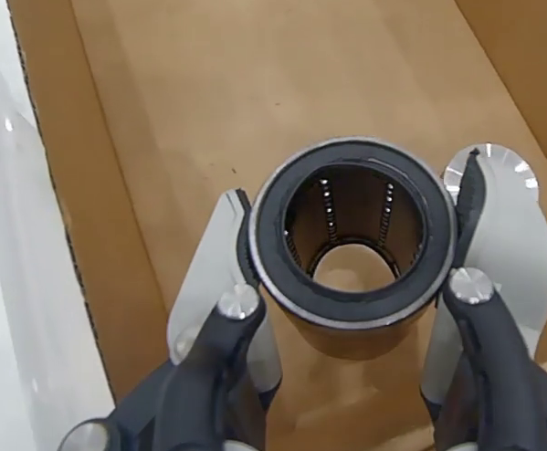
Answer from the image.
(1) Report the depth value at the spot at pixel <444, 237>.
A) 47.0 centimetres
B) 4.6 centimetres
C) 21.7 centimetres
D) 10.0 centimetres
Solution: D
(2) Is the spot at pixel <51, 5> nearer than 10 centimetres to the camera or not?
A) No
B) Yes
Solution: A
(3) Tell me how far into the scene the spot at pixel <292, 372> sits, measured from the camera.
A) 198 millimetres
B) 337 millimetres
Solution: A
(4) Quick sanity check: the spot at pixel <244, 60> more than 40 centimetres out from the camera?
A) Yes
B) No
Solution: B
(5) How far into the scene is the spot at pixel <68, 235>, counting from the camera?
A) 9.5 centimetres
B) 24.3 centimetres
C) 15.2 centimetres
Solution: C
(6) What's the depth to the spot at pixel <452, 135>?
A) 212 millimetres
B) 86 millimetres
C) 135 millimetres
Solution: A
